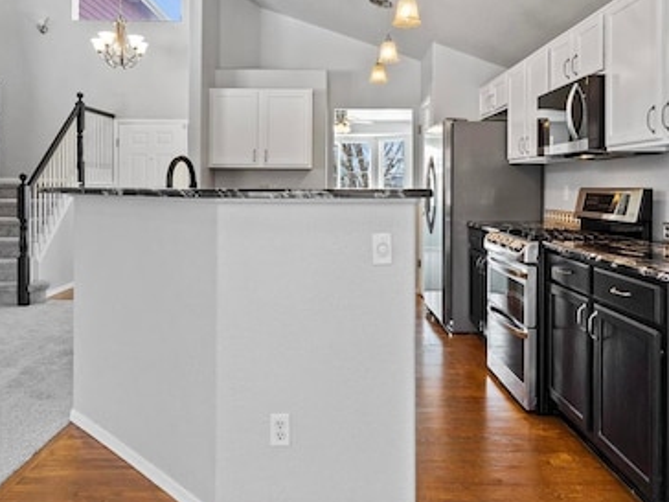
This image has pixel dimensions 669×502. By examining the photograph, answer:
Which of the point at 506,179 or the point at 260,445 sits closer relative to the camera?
the point at 260,445

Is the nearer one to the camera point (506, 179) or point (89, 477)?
point (89, 477)

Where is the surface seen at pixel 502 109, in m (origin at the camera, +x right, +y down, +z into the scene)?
(1.42, -1.20, 5.49)

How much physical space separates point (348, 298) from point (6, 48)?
801cm

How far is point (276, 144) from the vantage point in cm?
705

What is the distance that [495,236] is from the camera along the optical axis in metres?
4.36

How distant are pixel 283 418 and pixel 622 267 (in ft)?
4.86

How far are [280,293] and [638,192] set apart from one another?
2397 mm

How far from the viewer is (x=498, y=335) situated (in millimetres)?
4208

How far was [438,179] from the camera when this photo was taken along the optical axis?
233 inches

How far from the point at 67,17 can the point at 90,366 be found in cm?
671

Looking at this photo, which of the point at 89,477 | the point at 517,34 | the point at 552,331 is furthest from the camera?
the point at 517,34

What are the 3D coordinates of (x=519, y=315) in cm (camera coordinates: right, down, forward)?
(106, 37, 382)

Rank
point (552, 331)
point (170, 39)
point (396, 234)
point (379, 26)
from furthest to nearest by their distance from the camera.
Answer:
point (170, 39)
point (379, 26)
point (552, 331)
point (396, 234)

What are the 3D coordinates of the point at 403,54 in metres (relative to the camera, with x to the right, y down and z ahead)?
(0.82, -2.35, 7.69)

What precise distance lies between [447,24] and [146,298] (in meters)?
4.24

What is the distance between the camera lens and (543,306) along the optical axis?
3654 millimetres

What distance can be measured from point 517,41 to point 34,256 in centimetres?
534

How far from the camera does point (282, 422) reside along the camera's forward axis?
248 centimetres

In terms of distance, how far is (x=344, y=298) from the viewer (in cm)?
244

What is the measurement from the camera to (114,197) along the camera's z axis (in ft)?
9.88

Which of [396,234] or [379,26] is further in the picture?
[379,26]

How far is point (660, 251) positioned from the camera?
126 inches
